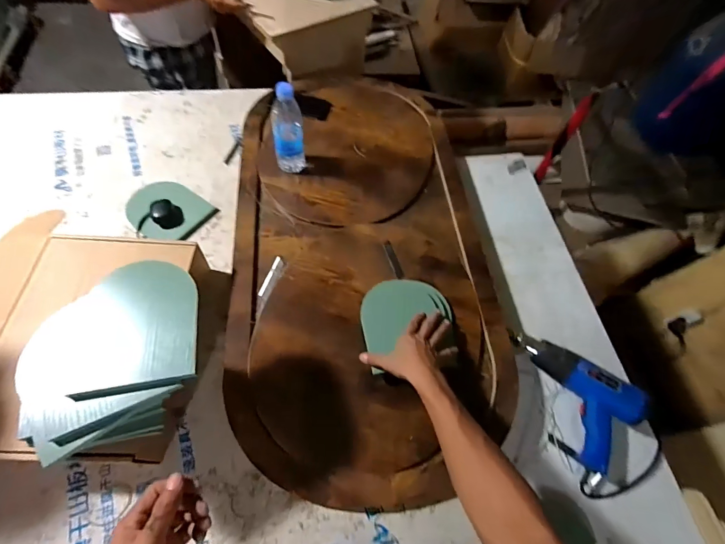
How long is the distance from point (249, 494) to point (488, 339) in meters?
0.525

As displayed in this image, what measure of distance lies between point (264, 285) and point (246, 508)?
1.316ft

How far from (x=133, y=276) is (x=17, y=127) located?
83.3 cm

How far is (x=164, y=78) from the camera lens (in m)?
1.270

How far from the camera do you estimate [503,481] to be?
0.427 metres

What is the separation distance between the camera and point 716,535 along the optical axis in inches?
27.62

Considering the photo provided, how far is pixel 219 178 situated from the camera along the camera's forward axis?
3.103 feet

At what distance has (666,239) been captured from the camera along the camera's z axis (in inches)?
69.80

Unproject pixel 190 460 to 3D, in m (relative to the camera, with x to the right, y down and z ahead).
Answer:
(-0.292, 0.320, 0.636)

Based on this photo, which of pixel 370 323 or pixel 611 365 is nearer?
pixel 370 323

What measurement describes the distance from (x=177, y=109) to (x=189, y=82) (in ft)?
0.857

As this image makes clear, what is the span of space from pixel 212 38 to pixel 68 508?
67.79 inches

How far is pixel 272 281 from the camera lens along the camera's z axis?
0.789m

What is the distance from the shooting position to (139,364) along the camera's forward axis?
1.569 feet

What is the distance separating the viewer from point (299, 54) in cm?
115.7

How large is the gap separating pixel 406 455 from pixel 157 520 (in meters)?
0.402

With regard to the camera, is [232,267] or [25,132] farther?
[25,132]

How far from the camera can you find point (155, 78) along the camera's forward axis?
1.291m

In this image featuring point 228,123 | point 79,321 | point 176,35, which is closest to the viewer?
point 79,321

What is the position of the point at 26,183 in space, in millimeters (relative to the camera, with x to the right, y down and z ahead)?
(-804, -213, 900)

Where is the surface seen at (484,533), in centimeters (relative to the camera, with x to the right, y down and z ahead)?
(13.7, 29.5, 42.3)

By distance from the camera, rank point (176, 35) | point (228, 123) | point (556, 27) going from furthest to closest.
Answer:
point (556, 27) > point (176, 35) > point (228, 123)
